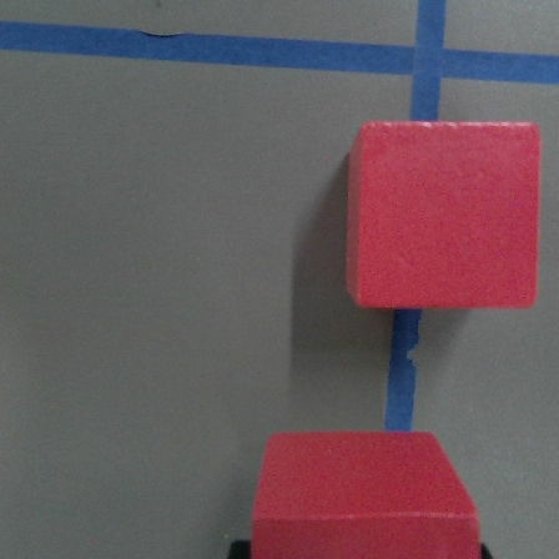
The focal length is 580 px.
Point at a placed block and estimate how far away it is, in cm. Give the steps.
Pixel: (443, 213)
Endpoints: (442, 307), (445, 121)
Size in the image = sqrt((445 - 442)^2 + (307 - 121)^2) = 186 px
Real size ≈ 5.1 cm
Distance = focal length * real size / size in the image = 580 * 5.1 / 186 = 15.9 cm
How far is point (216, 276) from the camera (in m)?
0.21
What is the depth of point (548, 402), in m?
0.21
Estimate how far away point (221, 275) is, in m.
0.21
